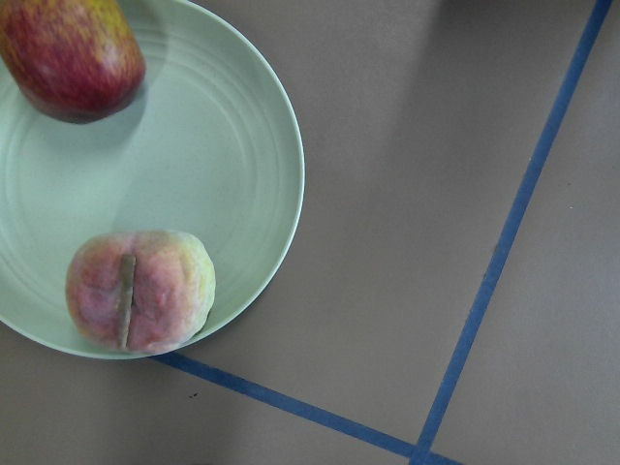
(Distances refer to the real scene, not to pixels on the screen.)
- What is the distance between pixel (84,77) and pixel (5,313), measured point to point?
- approx 15.0 centimeters
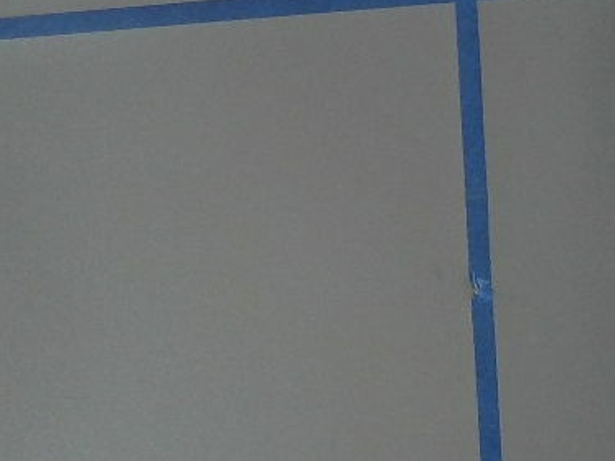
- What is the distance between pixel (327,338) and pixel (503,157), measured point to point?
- approx 11.6 centimeters
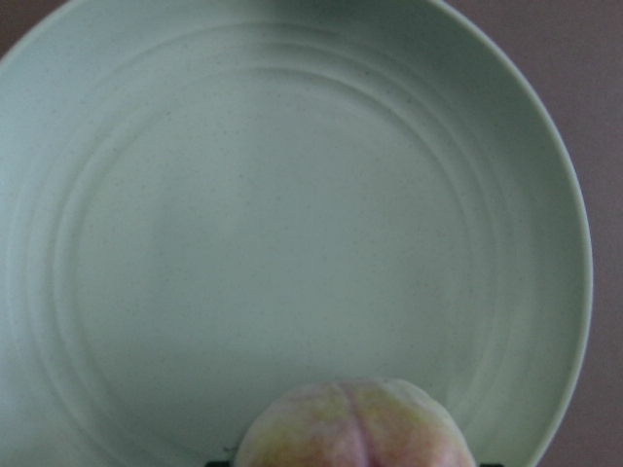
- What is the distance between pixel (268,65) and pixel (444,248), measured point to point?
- approx 9.6 centimeters
